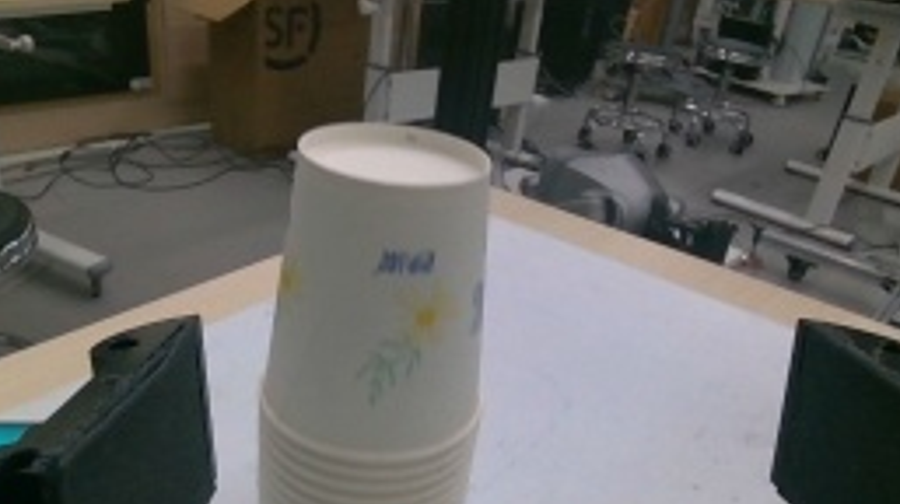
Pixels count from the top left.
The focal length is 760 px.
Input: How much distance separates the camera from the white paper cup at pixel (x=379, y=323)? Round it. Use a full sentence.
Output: Relative to the camera, the white paper cup at pixel (x=379, y=323) sits at a depth of 20 cm.
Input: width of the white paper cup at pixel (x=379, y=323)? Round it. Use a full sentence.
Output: Measured across, the white paper cup at pixel (x=379, y=323) comes to 6 cm.
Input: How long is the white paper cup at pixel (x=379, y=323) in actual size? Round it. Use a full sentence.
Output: The true length of the white paper cup at pixel (x=379, y=323), not its pixel size, is 9 cm.
